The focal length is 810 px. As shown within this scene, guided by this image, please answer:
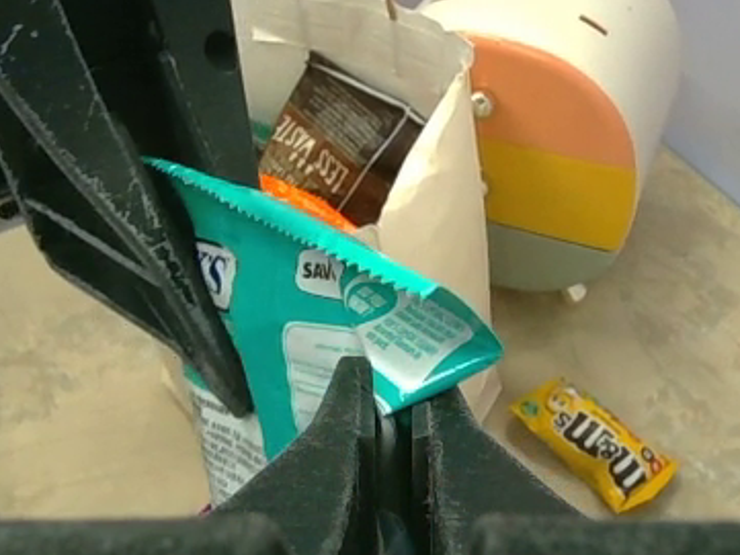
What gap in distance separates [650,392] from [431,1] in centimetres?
34.9

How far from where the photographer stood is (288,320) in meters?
0.163

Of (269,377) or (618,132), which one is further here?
(618,132)

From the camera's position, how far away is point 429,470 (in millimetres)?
93

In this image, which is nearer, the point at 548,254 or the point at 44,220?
the point at 44,220

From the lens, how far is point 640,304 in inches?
27.25

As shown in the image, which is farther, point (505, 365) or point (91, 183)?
point (505, 365)

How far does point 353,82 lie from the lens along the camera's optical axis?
547mm

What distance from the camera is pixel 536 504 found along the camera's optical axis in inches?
3.12

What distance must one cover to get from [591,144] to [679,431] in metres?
0.233

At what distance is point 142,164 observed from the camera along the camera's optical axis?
0.587 ft

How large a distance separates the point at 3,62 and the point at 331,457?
0.370 ft

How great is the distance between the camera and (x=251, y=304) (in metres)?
0.171

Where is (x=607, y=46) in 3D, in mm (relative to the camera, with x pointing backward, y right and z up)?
(-550, 165, 160)

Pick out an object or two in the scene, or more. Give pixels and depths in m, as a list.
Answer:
- dark brown packet [335,136]: 0.556 m
- yellow candy bag [605,445]: 0.569 m

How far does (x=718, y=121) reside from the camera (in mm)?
761

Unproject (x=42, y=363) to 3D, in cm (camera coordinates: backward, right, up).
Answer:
(-71.7, -28.8, -7.6)

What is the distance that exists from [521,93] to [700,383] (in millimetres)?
280
